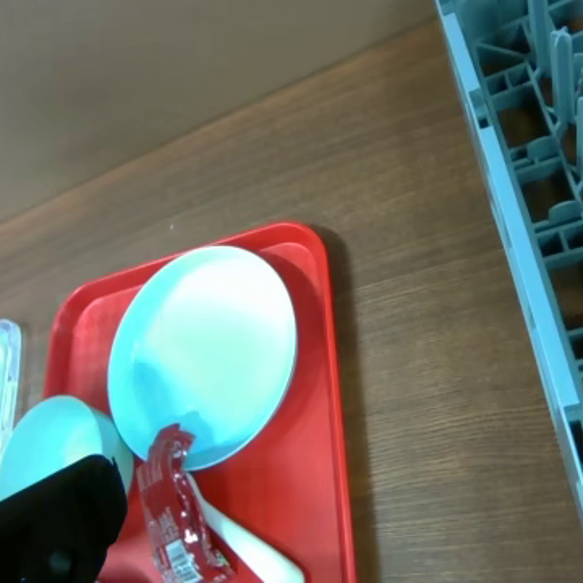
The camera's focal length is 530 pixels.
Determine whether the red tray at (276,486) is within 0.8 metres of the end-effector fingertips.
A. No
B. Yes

B.

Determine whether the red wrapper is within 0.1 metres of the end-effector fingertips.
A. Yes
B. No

B.

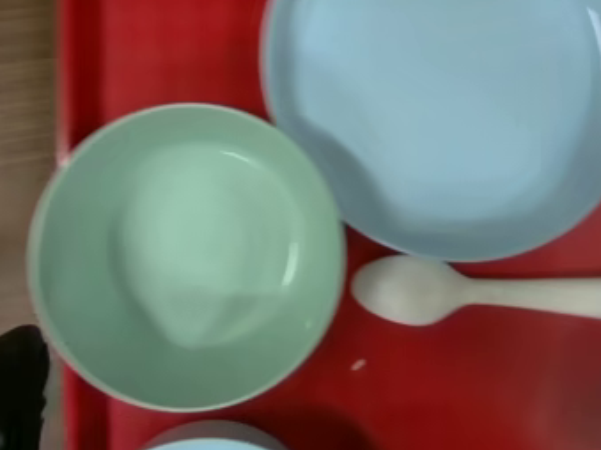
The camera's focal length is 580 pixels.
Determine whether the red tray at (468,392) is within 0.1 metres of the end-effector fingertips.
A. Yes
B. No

B.

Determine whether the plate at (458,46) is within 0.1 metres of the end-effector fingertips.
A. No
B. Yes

A.

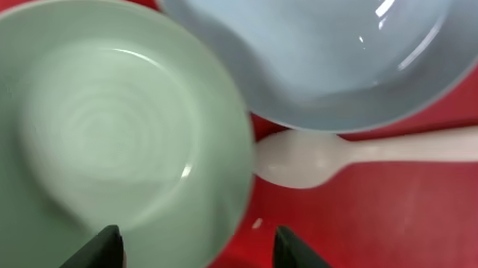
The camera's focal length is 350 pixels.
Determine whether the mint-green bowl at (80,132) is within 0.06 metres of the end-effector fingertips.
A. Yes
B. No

B.

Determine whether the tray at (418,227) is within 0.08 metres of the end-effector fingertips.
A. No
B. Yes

A.

